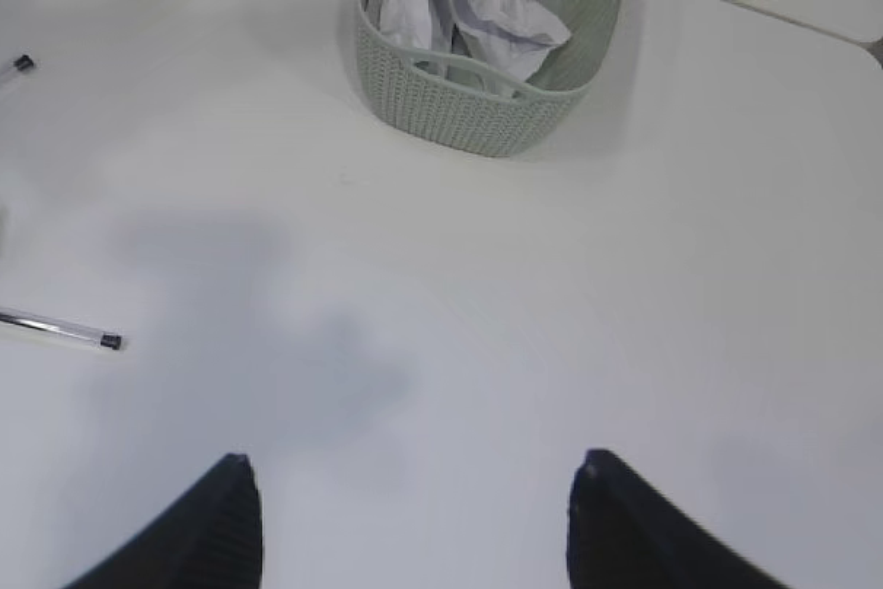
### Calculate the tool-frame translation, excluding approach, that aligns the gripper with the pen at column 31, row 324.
Left: 20.6 centimetres; down: 9.2 centimetres

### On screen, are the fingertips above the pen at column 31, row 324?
No

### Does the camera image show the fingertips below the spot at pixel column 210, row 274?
Yes

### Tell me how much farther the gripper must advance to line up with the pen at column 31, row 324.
26.8 centimetres

